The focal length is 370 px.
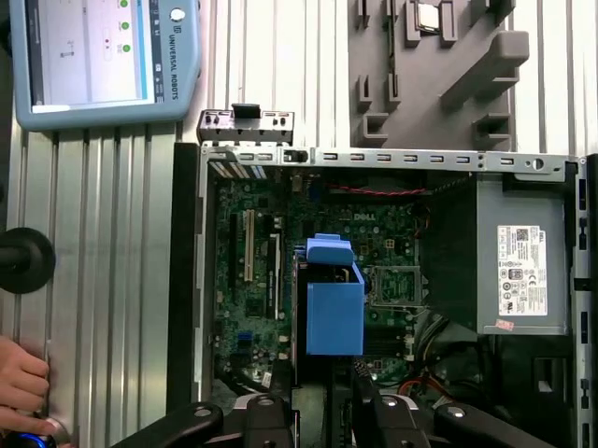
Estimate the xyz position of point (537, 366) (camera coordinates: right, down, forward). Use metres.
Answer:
(0.207, 0.120, 0.318)

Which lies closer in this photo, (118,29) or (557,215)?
(557,215)

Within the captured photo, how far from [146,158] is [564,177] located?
0.457 metres

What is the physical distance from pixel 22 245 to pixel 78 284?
0.265 ft

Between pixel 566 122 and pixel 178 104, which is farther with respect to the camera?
pixel 566 122

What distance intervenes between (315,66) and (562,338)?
404mm

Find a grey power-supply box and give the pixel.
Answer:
(523, 271)

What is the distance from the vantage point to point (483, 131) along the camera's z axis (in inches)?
18.24

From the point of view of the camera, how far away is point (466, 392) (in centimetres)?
44.4

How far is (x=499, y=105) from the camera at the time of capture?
0.479m

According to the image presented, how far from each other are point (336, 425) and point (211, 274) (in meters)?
0.316

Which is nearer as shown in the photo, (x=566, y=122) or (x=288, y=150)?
(x=288, y=150)

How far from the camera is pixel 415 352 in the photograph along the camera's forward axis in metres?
0.447

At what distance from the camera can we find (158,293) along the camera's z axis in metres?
0.466

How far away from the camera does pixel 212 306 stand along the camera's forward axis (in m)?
0.434

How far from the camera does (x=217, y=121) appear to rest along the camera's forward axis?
0.344m

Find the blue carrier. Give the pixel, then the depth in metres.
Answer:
(335,313), 0.127 metres

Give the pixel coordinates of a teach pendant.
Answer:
(104, 56)

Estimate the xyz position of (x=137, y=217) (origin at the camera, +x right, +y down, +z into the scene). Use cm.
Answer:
(-20.6, -1.3, 47.1)

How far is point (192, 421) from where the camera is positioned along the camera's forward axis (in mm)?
99
